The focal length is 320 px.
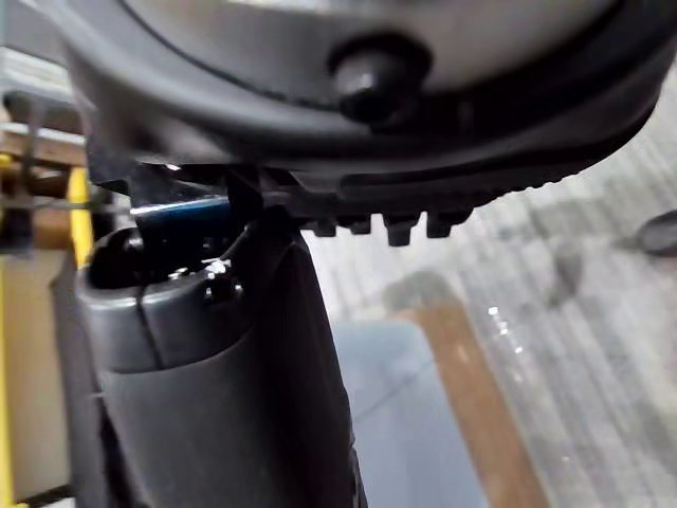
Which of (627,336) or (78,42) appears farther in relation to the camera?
(627,336)

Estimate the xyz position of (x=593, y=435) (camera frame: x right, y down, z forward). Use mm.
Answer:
(488, 345, 616)

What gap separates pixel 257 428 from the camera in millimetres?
61

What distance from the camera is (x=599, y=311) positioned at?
61.7 cm

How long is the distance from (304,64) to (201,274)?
36mm

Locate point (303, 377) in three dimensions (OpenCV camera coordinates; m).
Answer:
(-0.009, 0.026, 0.070)

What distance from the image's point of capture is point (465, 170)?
0.220 feet

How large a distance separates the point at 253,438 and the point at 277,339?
19 mm

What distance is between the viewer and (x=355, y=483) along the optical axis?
0.10 metres

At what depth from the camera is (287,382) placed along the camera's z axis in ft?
0.22

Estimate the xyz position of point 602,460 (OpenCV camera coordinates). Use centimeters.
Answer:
(49.9, 39.1, 60.6)

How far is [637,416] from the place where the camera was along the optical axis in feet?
1.90

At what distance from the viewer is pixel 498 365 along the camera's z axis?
2.354 feet

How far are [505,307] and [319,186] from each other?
0.75 m

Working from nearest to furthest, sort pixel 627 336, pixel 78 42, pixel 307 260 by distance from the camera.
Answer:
pixel 78 42 → pixel 307 260 → pixel 627 336

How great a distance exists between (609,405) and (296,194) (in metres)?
0.80

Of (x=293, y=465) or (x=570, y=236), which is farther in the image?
(x=570, y=236)

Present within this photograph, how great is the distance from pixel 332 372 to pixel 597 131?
0.08m

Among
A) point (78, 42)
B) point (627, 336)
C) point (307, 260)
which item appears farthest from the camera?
point (627, 336)

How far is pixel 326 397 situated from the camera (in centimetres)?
7.7

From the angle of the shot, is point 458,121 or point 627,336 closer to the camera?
point 458,121

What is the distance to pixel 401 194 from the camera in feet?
0.24

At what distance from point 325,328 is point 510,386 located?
770mm
